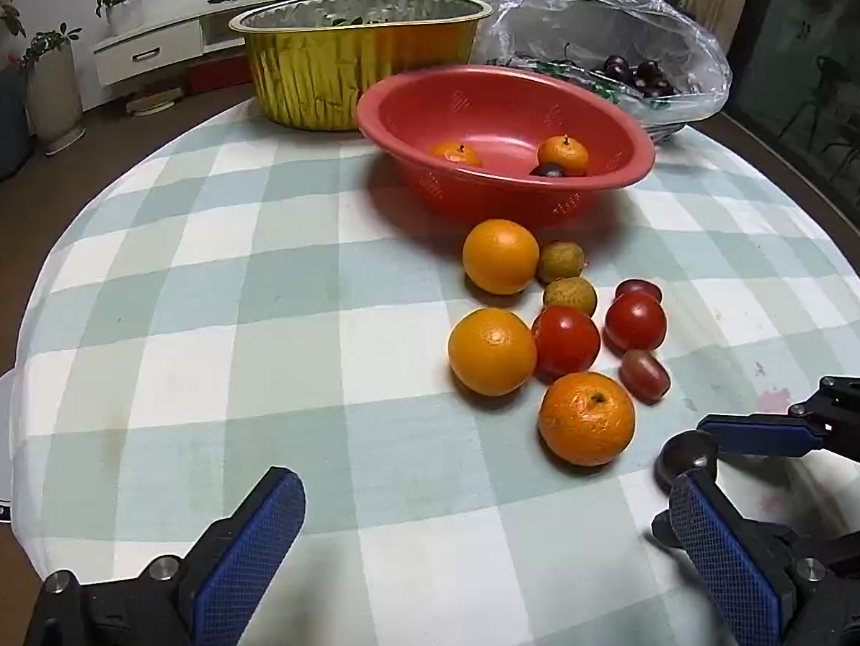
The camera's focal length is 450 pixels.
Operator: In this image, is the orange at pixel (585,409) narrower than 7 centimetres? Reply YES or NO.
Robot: YES
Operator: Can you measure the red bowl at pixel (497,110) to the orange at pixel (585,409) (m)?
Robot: Somewhere around 0.279 metres.
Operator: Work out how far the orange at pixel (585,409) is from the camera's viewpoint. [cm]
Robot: I'd say 16.4 centimetres.
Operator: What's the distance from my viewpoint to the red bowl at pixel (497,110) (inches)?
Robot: Close to 13.1 inches.
